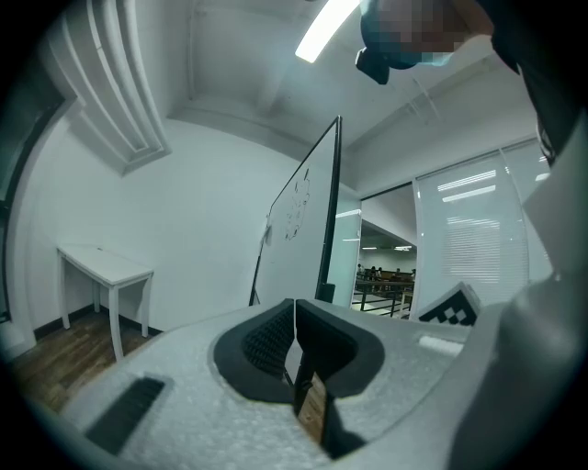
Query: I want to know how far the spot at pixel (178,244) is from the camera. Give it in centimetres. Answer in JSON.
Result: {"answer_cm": 114}
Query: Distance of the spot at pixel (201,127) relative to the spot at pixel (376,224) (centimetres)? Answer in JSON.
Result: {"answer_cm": 322}
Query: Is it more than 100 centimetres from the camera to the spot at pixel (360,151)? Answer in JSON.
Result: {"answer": true}
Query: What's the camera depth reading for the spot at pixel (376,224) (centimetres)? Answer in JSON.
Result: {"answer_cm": 247}
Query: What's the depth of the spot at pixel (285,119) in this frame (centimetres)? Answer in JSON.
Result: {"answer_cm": 191}
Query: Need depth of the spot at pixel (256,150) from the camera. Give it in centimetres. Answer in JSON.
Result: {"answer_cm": 157}
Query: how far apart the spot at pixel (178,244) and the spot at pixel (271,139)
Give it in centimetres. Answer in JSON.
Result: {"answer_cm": 182}
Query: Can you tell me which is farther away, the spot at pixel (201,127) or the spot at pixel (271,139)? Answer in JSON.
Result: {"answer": "spot at pixel (271,139)"}
